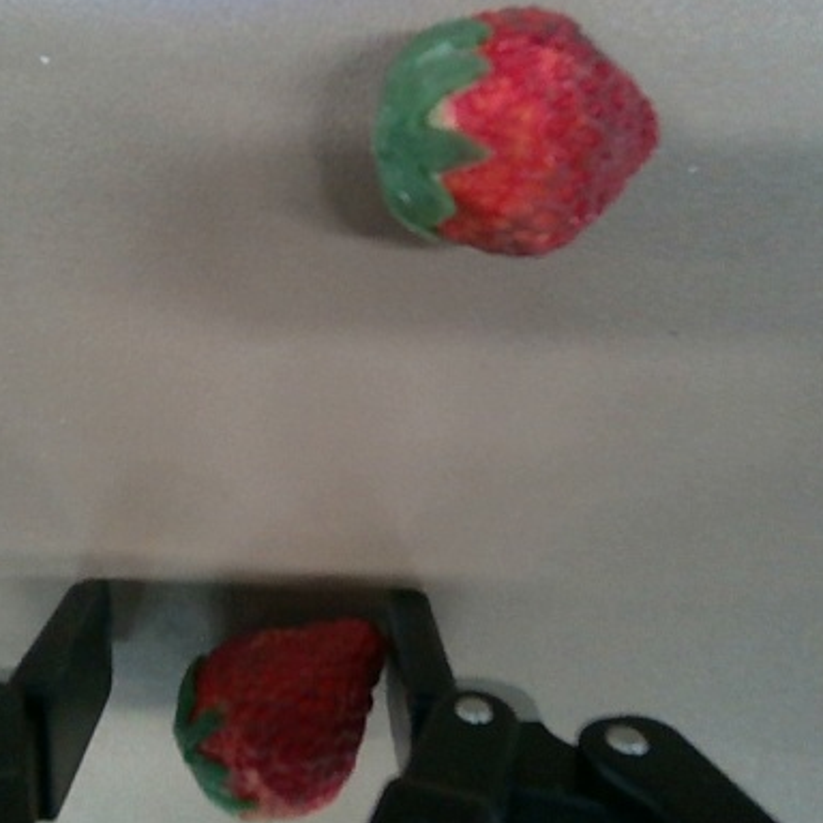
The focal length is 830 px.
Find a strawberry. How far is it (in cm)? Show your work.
Position in the image: (511, 131)
Edges: (409, 229), (589, 42)
Span in the image = sqrt((589 - 409)^2 + (229 - 42)^2) = 260 px
True span ≈ 3.2 cm
Distance = focal length * true span / span in the image = 830 * 3.2 / 260 = 10.2 cm
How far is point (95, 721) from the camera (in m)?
0.149
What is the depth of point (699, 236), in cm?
12.6
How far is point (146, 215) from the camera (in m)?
0.128
